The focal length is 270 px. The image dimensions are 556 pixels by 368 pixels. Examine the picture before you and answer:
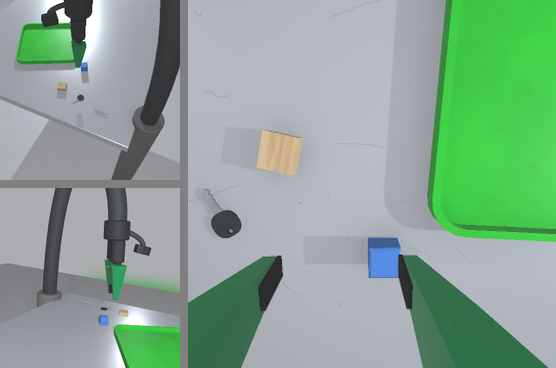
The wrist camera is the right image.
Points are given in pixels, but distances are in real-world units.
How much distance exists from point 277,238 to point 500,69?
0.209m

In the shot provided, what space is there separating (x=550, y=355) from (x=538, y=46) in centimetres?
25.3

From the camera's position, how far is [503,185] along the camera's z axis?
8.17 inches

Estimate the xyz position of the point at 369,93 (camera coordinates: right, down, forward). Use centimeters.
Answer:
(-0.2, -6.6, 19.5)

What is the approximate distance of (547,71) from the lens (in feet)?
0.638

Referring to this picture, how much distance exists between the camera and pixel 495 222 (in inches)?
8.35

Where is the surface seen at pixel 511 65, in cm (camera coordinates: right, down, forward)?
(9.8, -8.4, 19.3)

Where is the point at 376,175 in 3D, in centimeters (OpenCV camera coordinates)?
(0.3, -0.7, 20.5)

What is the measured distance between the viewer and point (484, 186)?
207mm

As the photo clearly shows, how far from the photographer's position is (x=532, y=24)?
18.9cm

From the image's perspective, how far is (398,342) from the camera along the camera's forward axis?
230mm

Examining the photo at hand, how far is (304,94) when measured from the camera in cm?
19.3

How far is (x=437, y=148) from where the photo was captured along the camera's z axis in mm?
188

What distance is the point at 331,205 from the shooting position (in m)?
0.208
